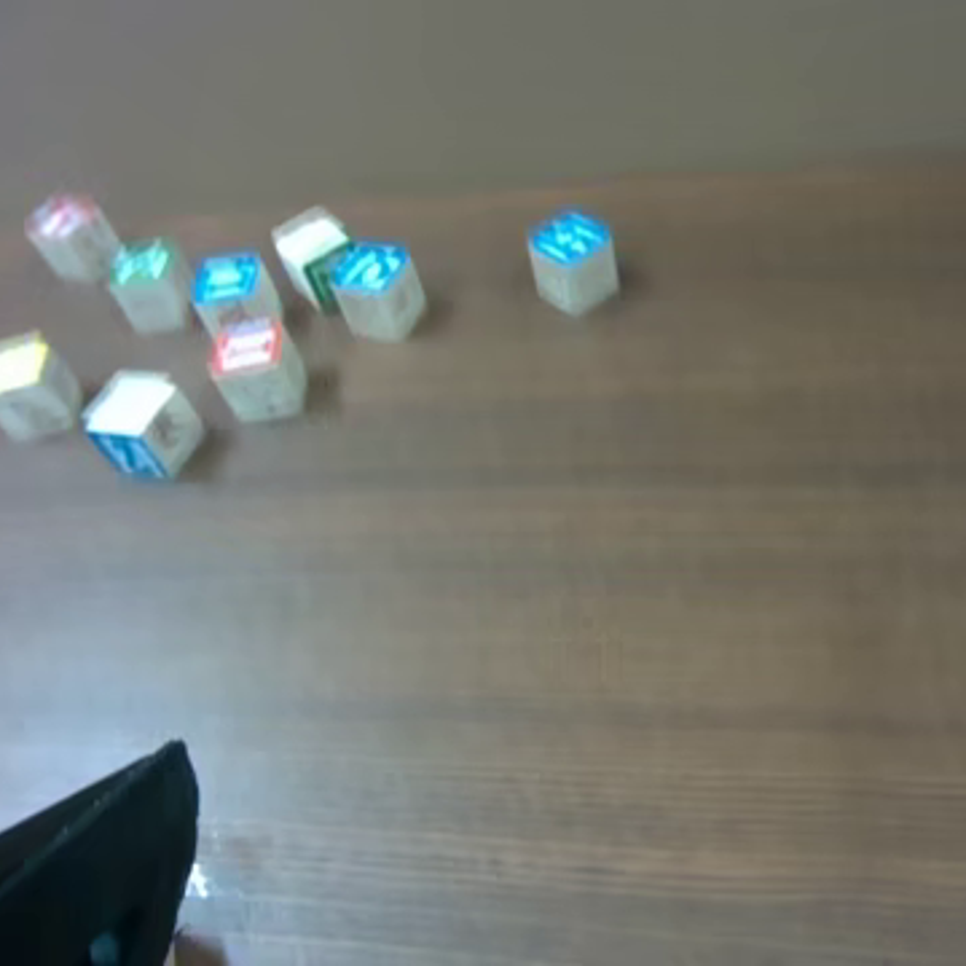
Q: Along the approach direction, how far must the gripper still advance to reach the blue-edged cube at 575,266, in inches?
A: 13.2 inches.
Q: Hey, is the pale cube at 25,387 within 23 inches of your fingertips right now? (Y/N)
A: Y.
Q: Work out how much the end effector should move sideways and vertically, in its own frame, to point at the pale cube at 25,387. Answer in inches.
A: 10.7 inches to the left, 2.1 inches down.
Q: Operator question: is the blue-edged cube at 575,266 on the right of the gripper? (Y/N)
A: N.
